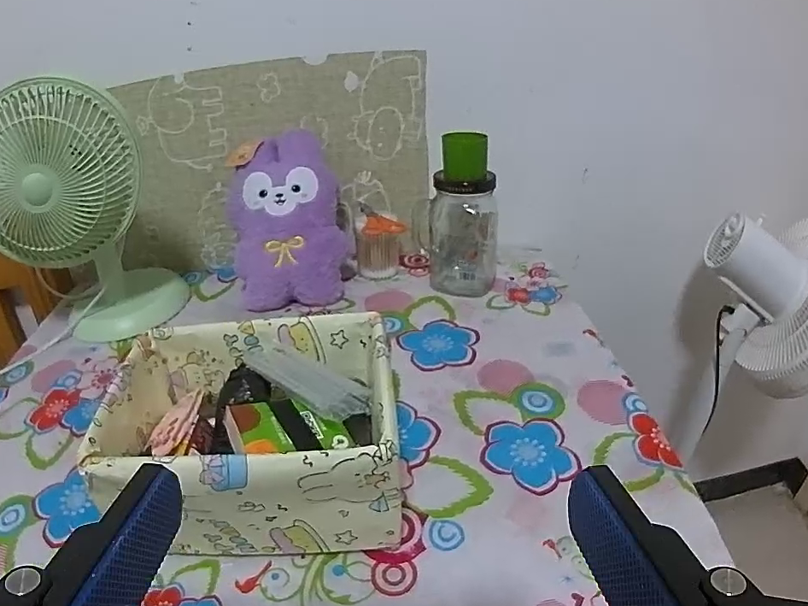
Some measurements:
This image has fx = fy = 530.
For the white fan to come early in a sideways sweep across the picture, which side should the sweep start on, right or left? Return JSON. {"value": "right"}
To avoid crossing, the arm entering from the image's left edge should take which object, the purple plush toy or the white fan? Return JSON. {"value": "the purple plush toy"}
